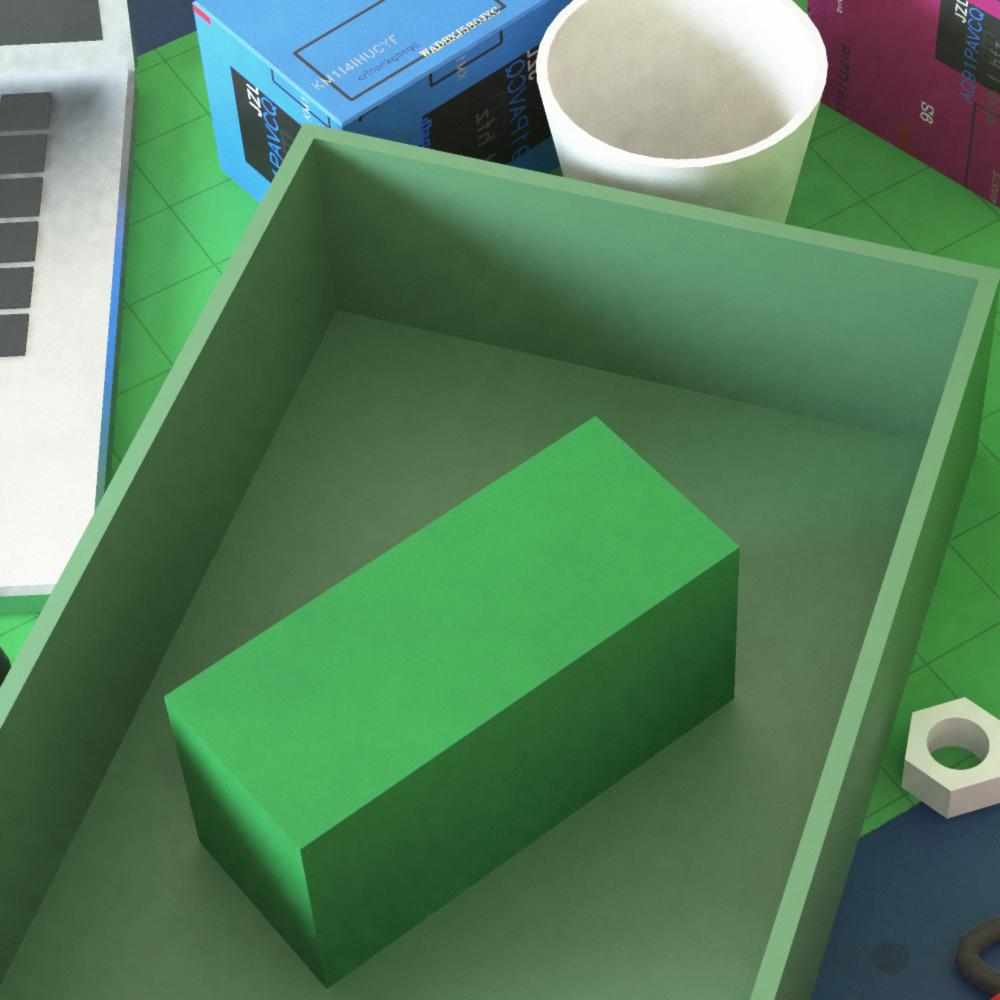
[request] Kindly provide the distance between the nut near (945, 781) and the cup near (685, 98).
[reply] 24.1 cm
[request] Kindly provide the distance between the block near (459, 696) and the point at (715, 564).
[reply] 7.4 cm
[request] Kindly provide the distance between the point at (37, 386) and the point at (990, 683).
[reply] 28.7 cm
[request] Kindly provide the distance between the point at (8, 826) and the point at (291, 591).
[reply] 12.4 cm
